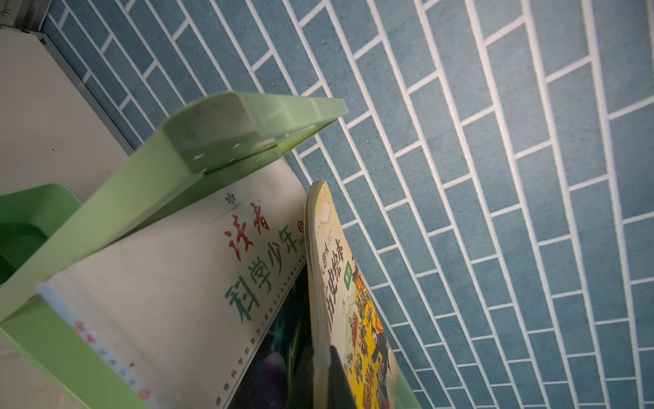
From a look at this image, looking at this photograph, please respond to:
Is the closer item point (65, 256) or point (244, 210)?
point (65, 256)

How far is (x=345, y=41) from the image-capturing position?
0.270 metres

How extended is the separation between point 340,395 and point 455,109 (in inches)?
12.43

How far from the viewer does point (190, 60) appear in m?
0.332

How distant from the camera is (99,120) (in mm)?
376

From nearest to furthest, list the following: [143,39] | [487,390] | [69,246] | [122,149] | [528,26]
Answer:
1. [69,246]
2. [528,26]
3. [143,39]
4. [122,149]
5. [487,390]

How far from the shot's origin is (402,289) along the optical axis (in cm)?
40.7

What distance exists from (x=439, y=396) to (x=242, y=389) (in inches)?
22.35

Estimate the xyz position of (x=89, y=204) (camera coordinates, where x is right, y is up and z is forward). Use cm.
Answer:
(-6.9, 0.6, 6.9)

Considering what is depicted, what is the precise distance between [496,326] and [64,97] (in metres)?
0.768

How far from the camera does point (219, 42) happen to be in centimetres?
30.9

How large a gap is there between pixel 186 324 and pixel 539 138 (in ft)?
1.253

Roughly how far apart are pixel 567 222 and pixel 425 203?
0.563 feet

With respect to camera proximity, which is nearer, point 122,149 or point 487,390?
point 122,149

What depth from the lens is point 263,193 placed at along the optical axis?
0.175 meters

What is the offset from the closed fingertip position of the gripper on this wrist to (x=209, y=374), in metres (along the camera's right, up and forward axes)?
(-0.047, -0.010, 0.005)

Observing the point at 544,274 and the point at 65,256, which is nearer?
the point at 65,256

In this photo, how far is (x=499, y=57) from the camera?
244 millimetres

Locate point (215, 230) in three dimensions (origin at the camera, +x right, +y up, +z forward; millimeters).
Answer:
(-58, -4, 129)

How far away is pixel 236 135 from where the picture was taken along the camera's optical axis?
6.3cm

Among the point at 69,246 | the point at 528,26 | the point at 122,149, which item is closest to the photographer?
the point at 69,246

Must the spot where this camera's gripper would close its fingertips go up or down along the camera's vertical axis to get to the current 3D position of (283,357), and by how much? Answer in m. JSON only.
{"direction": "down", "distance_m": 0.025}

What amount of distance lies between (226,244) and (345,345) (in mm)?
106

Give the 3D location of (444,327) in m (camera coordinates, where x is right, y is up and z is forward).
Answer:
(0.232, -0.177, 0.418)

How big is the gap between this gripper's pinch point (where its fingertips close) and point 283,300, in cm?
6.6

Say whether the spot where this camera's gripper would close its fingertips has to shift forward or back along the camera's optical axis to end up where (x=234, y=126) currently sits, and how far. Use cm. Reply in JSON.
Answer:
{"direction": "back", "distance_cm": 3.2}

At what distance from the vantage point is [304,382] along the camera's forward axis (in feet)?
0.236
